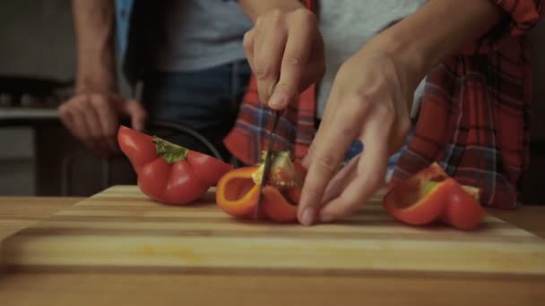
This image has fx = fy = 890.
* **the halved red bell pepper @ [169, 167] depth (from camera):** 76.7 centimeters
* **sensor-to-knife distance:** 69.1 centimeters
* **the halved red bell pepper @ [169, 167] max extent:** 9.0 centimeters
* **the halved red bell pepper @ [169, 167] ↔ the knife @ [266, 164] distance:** 11.3 centimeters
